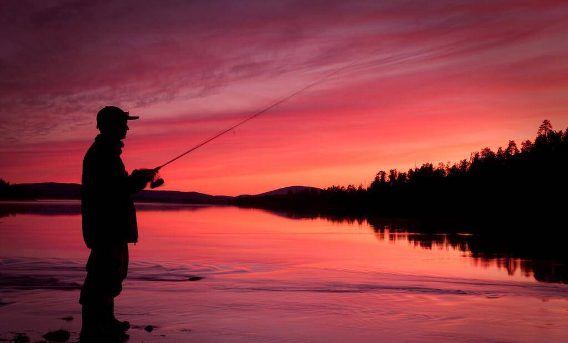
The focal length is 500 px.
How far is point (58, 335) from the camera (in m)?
4.961
